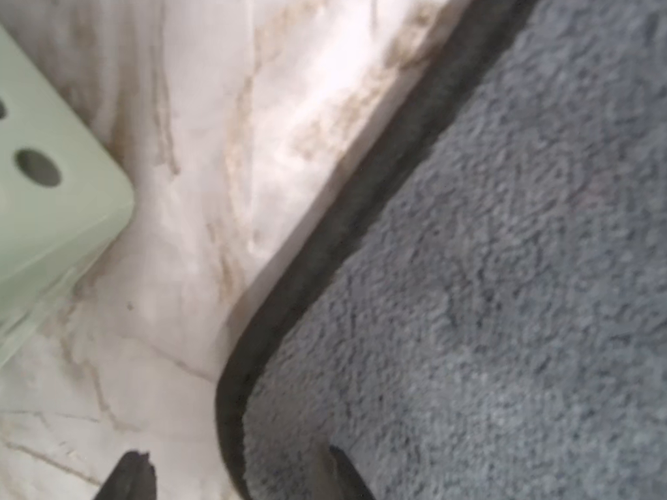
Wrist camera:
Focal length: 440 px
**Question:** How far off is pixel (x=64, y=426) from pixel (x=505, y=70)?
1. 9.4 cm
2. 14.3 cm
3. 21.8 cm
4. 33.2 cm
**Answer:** 2

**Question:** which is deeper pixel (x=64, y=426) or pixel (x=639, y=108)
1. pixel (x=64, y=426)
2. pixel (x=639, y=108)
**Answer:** 1

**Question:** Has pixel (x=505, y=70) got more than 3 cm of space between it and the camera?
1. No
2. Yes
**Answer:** 2

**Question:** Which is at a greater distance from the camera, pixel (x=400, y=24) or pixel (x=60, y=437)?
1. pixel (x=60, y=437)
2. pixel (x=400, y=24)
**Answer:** 1

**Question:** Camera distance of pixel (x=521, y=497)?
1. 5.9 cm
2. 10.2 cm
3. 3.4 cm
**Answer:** 2

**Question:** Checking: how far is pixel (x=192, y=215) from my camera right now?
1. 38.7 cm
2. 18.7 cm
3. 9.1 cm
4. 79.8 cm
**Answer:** 3

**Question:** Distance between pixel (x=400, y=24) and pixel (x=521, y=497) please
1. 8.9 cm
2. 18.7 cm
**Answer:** 1

